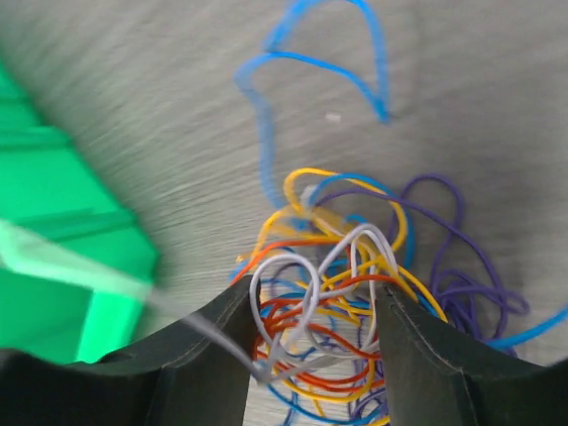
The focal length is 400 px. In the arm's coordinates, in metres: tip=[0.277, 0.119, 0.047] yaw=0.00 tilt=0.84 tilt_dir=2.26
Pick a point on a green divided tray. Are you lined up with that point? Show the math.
Green divided tray: at (66, 323)
Going straight down, the gripper lands at: (361, 267)
Offset right in the image: about -0.237 m
Offset up in the image: about -0.084 m
Image right, in the arm's axes = (cos(yaw), sin(yaw)) = (cos(0.00), sin(0.00)) = (1.000, 0.000)
Image up, in the arm's axes = (-sin(yaw), cos(yaw)) = (0.000, 1.000)
Move = offset right * image right + offset up * image up = -0.237 * (1.000, 0.000) + (-0.084) * (0.000, 1.000) = (-0.237, -0.084) m
New position = tip + move = (0.277, 0.119) + (-0.237, -0.084) = (0.040, 0.035) m
Distance to move = sqrt((-0.237)^2 + (-0.084)^2) = 0.251 m
Lined up (within 0.02 m)? 0.251 >= 0.02, so no
